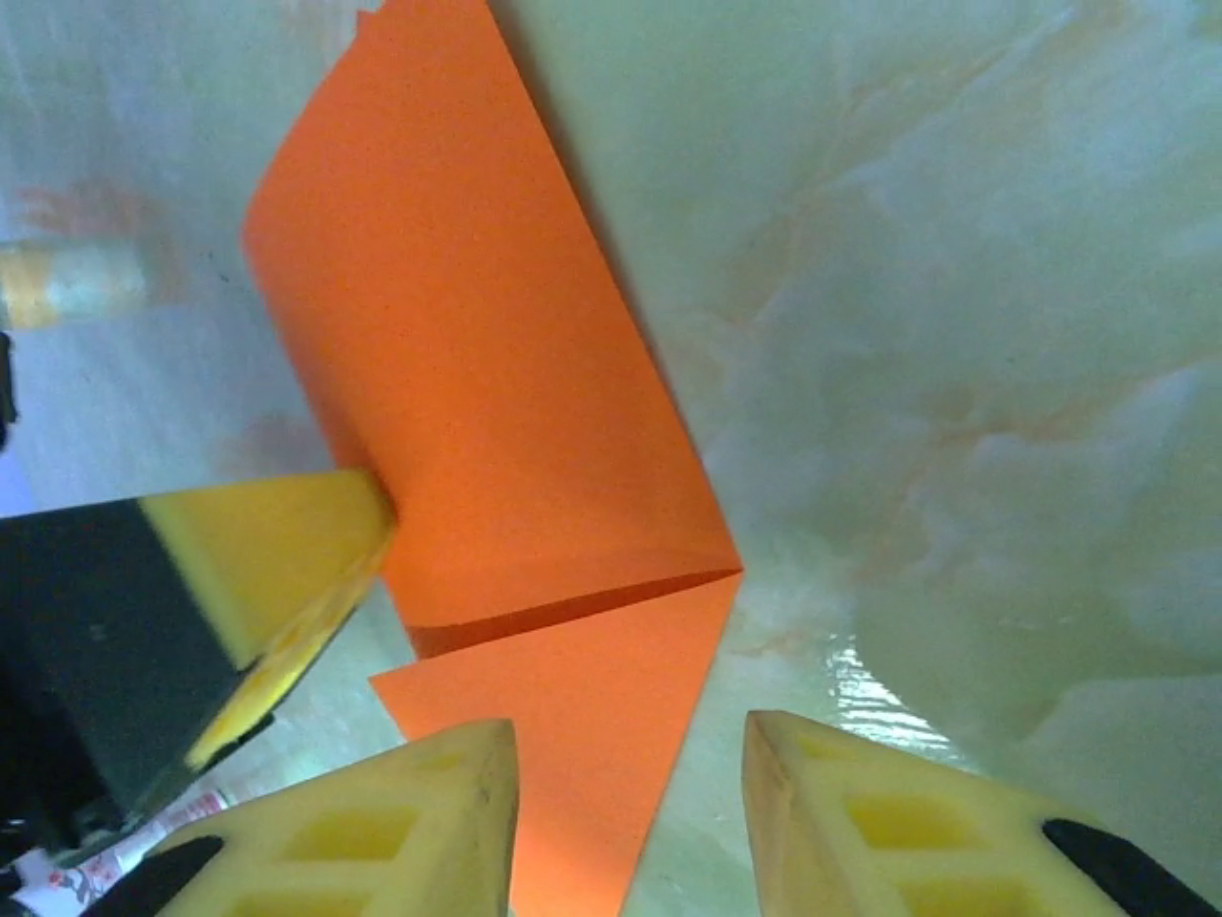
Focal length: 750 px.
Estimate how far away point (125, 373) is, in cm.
29.4
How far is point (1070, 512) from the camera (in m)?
0.075
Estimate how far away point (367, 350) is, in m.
0.148
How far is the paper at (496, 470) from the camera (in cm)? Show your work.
Real size ~ 15.3 cm
Opposite edges: (336, 67), (644, 839)
Apparent size = sqrt((644 - 336)**2 + (839 - 67)**2) = 831 px
Distance = focal length * real size / apparent size = 750 * 15.3 / 831 = 13.8 cm
